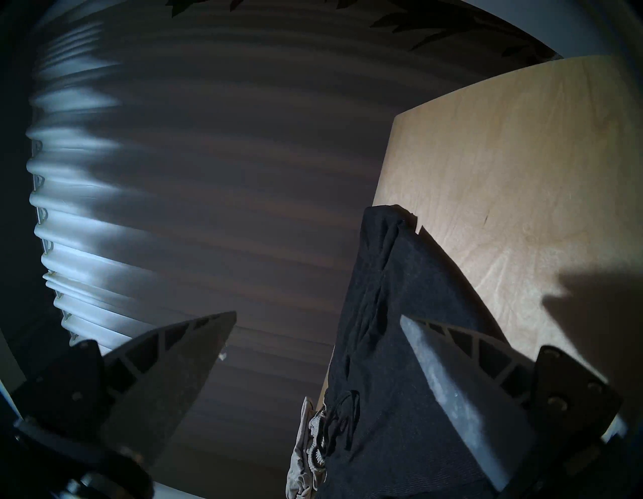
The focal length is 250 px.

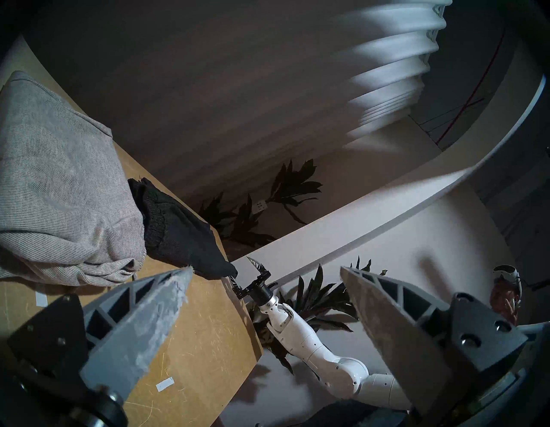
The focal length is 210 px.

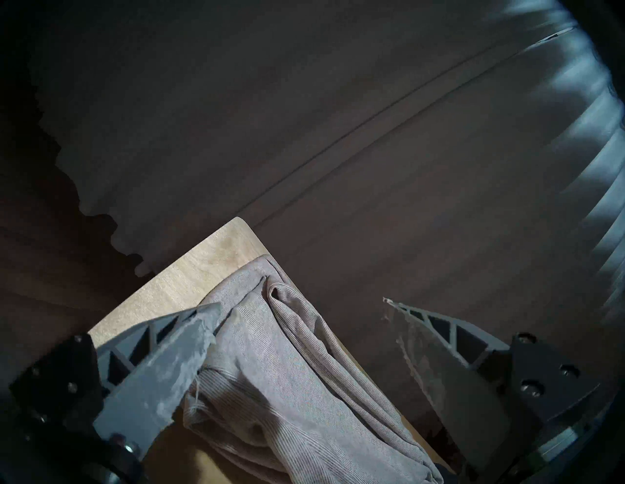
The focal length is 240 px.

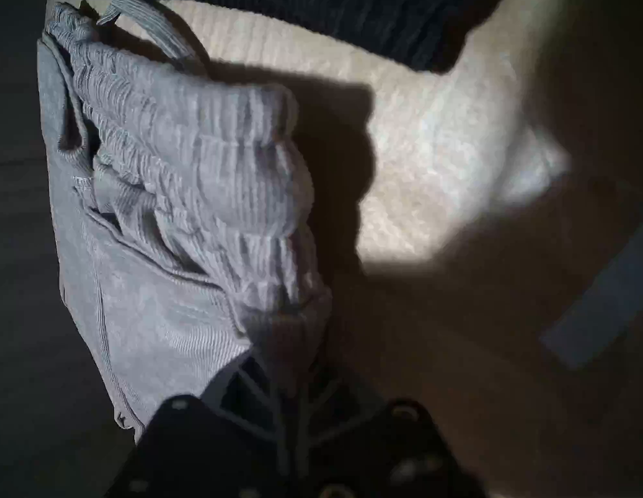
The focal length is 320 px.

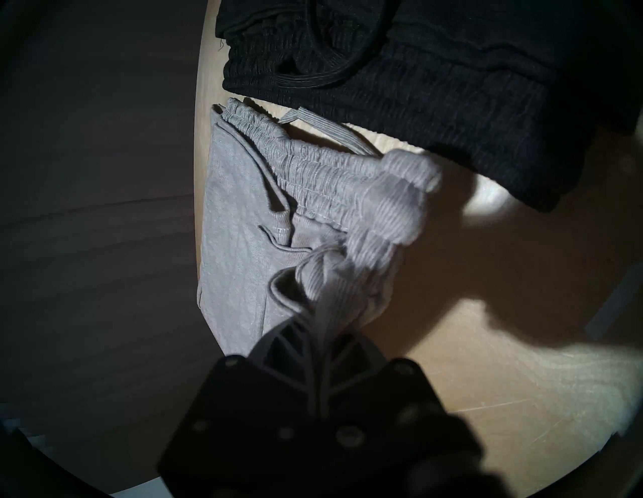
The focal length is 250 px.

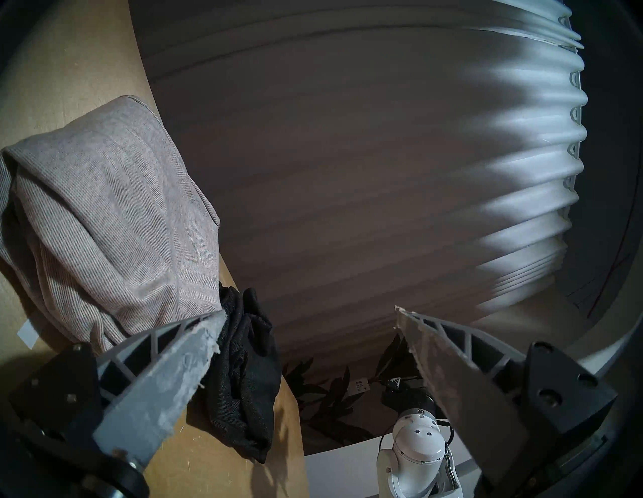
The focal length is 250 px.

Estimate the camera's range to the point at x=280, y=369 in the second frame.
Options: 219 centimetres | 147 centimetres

147 centimetres

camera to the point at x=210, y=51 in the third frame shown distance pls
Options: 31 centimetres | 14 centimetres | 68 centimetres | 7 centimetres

68 centimetres

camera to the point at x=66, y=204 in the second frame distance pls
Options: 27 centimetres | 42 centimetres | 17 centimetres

17 centimetres

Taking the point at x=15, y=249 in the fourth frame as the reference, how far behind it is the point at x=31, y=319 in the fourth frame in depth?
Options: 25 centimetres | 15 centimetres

15 centimetres

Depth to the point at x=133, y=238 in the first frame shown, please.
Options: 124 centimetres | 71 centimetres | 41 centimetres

124 centimetres

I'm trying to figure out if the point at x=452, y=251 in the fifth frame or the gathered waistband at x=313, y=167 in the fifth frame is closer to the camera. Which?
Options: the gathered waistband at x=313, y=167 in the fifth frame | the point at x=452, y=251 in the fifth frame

the point at x=452, y=251 in the fifth frame

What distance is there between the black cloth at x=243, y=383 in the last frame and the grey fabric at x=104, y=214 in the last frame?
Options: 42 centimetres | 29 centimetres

29 centimetres

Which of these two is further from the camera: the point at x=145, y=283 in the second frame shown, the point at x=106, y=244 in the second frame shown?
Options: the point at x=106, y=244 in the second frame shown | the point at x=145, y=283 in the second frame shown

the point at x=106, y=244 in the second frame shown

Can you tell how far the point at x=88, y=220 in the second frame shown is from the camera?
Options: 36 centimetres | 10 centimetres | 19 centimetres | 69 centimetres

19 centimetres

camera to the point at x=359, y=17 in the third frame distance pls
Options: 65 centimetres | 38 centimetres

65 centimetres

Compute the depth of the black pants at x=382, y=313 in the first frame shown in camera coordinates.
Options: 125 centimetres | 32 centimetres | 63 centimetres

32 centimetres

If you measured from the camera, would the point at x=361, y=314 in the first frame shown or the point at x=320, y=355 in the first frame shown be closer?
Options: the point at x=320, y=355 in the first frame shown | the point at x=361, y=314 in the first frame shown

the point at x=361, y=314 in the first frame shown

